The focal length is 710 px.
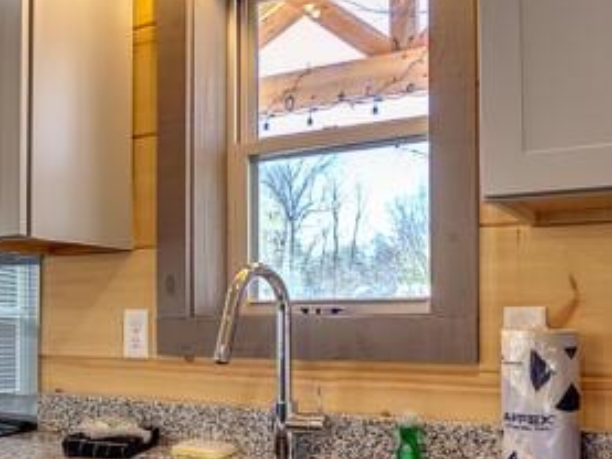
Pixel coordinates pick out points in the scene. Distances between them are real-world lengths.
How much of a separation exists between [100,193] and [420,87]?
0.79 m

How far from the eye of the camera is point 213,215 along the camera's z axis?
69.9 inches

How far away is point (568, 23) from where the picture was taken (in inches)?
40.8

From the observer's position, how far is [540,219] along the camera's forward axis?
4.28 feet

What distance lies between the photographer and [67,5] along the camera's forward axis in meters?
1.66

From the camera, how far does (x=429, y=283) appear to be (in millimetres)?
1464

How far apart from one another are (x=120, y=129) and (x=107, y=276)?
380 millimetres

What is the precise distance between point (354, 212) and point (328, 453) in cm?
55

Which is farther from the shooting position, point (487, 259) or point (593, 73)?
point (487, 259)

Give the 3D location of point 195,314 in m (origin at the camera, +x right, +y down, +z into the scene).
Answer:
(-0.26, 0.21, 1.68)

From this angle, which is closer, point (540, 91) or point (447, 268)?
point (540, 91)

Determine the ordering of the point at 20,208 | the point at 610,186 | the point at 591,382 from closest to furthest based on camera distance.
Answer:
the point at 610,186
the point at 591,382
the point at 20,208

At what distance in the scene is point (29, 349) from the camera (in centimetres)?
192

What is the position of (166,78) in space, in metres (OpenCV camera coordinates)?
(-0.34, -0.36, 1.76)

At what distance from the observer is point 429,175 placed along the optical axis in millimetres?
1425

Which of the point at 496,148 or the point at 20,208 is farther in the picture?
the point at 20,208

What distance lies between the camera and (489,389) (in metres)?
1.33

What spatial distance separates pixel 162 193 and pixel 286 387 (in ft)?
1.99

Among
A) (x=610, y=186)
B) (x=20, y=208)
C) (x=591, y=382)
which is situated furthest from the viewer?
(x=20, y=208)

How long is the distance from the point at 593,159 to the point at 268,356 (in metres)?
0.84

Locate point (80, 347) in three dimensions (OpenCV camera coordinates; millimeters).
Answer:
(-595, 315, 1858)

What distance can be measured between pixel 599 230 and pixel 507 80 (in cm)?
36

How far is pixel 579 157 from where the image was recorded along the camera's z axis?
3.33 feet
